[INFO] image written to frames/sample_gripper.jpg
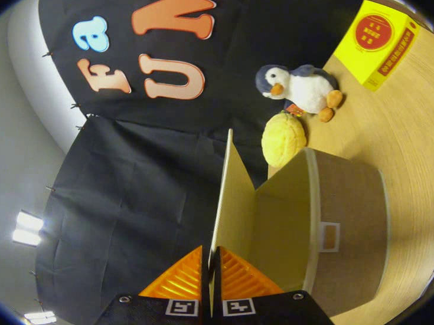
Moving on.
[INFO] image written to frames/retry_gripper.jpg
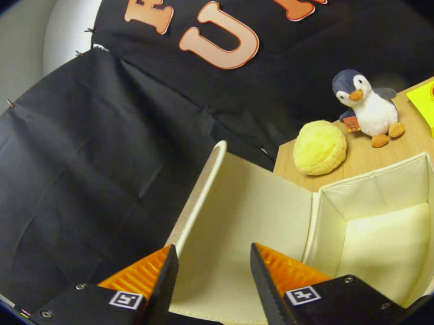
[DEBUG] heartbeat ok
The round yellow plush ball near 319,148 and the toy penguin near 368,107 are 0.188 m apart.
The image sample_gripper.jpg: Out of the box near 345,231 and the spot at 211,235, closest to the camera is the box near 345,231.
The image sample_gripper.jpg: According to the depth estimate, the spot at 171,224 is 0.995 m from the camera.
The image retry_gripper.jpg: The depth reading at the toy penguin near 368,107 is 0.359 m.
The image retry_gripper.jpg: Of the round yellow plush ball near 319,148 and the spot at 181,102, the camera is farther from the spot at 181,102.
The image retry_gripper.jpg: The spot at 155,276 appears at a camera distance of 0.089 m.
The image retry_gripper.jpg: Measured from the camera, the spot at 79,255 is 0.581 m away.
